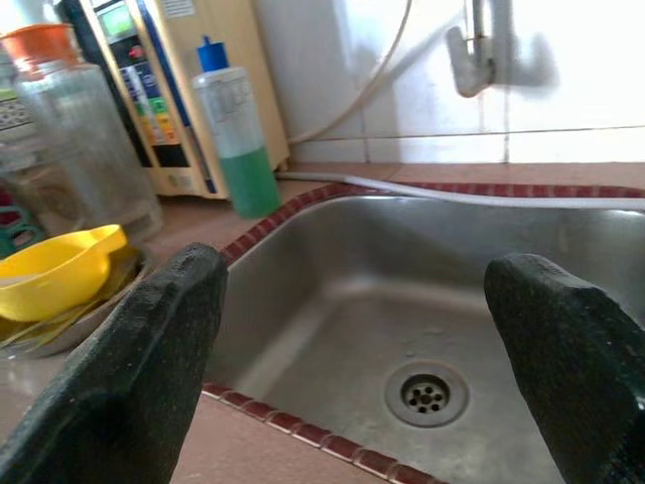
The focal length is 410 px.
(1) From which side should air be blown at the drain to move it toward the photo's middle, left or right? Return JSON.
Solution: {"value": "right"}
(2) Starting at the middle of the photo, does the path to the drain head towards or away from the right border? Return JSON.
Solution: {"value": "towards"}
